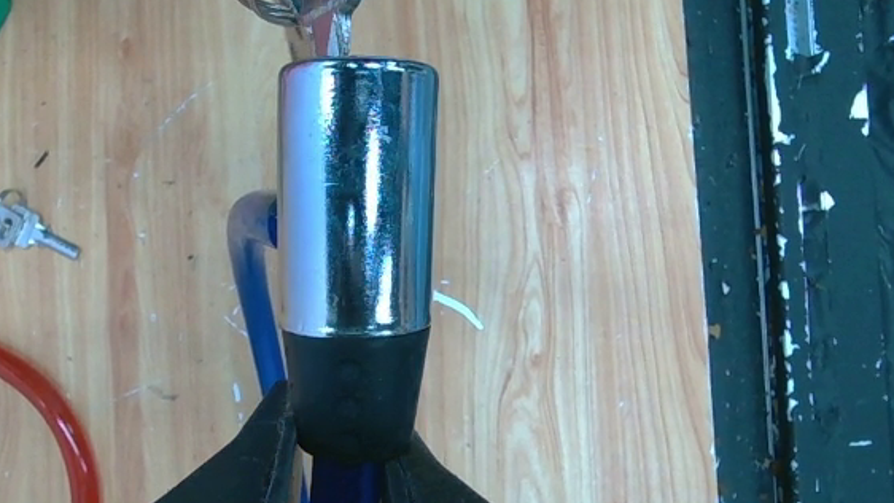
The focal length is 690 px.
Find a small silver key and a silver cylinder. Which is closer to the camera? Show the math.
Small silver key: pixel (13, 223), depth ~ 33.1 cm
Silver cylinder: pixel (355, 101), depth ~ 9.5 cm
Comparison: 9.5 < 33.1
Closer to the camera: silver cylinder
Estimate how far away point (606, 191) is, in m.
0.31
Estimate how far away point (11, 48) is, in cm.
34.1
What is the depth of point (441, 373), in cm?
31.1
